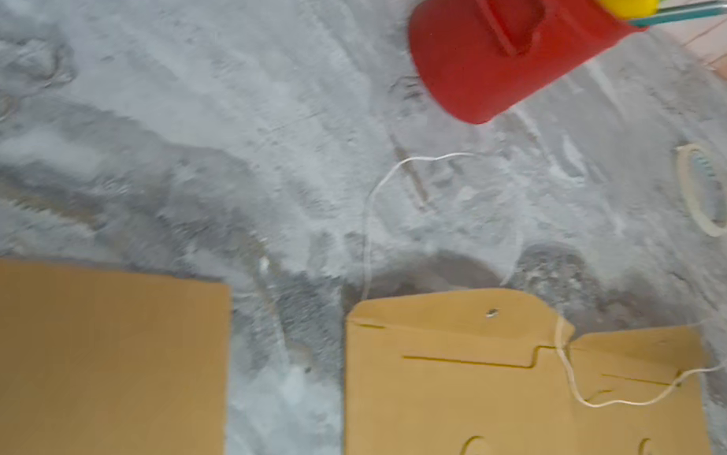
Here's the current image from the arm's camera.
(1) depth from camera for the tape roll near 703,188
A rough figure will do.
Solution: That's 55 cm.
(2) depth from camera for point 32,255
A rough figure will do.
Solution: That's 19 cm.
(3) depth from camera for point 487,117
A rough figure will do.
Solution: That's 36 cm.
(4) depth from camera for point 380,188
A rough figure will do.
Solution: That's 30 cm.
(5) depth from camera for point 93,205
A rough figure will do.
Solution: That's 21 cm.
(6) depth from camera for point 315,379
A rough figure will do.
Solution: That's 25 cm.
